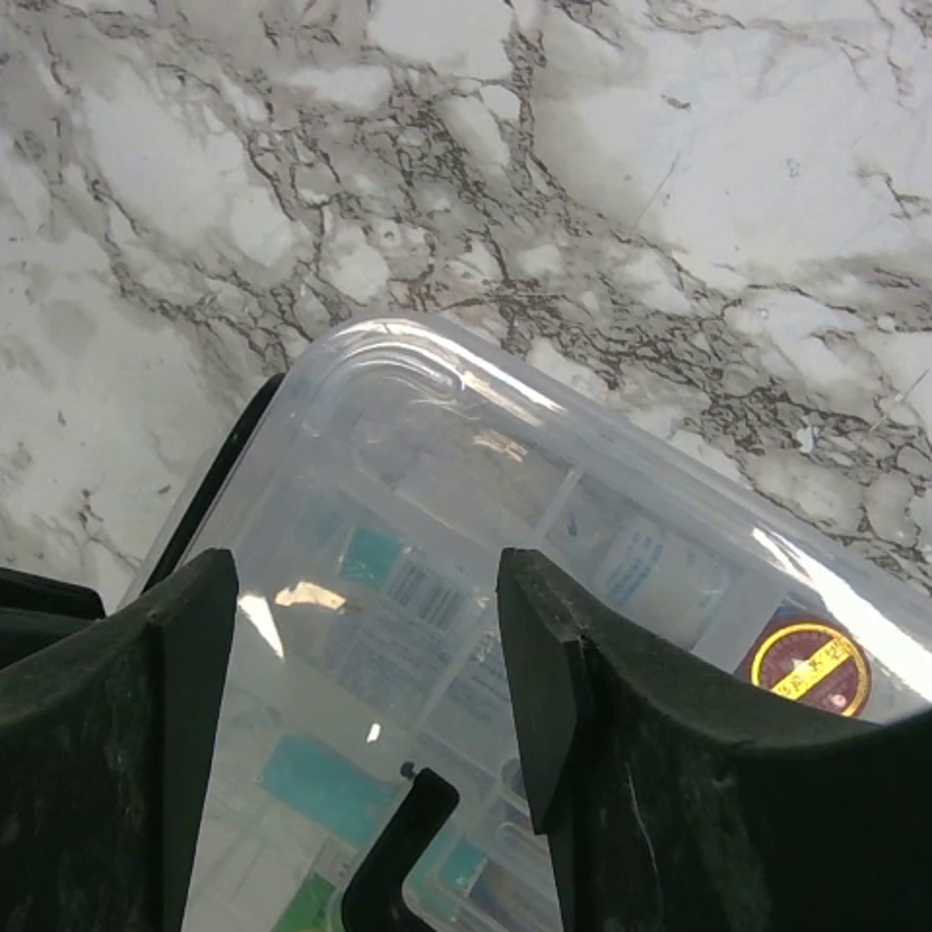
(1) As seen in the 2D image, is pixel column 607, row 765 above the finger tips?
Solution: no
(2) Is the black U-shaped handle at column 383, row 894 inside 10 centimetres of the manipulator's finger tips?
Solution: yes
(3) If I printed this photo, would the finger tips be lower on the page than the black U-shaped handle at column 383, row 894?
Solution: no
